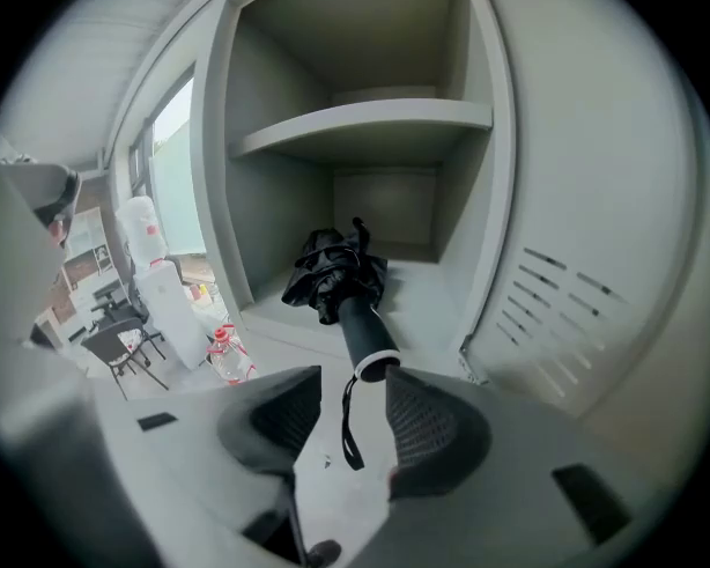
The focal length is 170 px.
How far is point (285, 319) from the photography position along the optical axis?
181mm

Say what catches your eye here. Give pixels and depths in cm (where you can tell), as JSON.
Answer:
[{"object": "open locker", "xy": [244, 220], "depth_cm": 21.0}, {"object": "vented door", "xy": [562, 301]}, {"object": "red-capped bottle", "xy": [223, 351], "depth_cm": 79.1}, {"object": "black folded umbrella", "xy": [338, 279], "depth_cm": 16.1}, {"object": "shelf", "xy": [364, 124], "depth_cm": 12.2}]

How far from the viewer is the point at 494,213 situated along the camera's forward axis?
3.24 inches

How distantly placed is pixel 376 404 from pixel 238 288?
223mm

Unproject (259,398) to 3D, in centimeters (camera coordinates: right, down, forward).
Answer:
(-4.1, 4.9, 6.1)

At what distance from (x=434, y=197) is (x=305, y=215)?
33.6cm

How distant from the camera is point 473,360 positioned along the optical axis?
0.382 feet

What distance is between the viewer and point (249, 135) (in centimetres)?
14.6

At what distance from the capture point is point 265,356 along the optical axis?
8.49 inches

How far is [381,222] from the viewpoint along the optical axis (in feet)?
1.619

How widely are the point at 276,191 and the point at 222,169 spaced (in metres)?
0.132

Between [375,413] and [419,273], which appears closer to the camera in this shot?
[375,413]

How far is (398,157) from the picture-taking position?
1.002 ft

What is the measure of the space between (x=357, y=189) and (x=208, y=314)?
1445 millimetres

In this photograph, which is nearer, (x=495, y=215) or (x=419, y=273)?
(x=495, y=215)

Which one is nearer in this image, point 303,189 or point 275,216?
point 275,216

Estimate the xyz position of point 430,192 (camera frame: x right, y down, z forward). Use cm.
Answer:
(20.5, -24.7, 41.7)

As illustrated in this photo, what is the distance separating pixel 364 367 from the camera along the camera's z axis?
111mm
